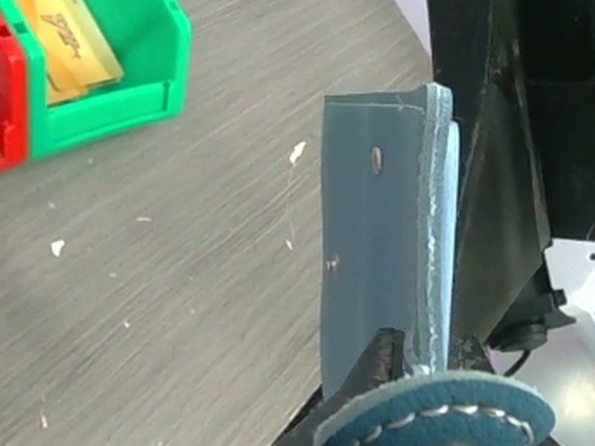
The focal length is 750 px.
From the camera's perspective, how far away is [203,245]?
1.832ft

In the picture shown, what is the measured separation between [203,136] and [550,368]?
0.45m

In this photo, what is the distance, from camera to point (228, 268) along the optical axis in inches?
22.21

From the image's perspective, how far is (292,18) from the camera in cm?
71.7

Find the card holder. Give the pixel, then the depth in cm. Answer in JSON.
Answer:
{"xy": [384, 233], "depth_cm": 15.2}

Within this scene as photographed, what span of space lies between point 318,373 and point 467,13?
1.414 feet

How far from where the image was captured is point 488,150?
180mm

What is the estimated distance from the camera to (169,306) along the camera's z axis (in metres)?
0.52

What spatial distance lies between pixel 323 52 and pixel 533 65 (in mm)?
541

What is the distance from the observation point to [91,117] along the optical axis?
1.605 ft

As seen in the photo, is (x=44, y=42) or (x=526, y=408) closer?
(x=526, y=408)

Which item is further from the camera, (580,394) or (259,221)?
(580,394)

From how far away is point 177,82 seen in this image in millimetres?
532

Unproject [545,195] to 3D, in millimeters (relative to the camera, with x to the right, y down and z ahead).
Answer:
(73, -8, 212)

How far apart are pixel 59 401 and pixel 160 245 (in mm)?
127

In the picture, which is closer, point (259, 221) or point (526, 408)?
point (526, 408)

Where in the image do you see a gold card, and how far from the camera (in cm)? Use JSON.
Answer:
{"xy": [63, 25], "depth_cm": 53.2}

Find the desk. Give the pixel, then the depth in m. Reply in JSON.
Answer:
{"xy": [45, 320], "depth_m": 0.468}

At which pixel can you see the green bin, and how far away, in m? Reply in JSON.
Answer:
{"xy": [141, 51], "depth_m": 0.537}

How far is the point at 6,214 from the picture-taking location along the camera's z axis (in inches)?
18.84

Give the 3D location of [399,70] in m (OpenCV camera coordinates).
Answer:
(0.112, -0.163, 0.804)
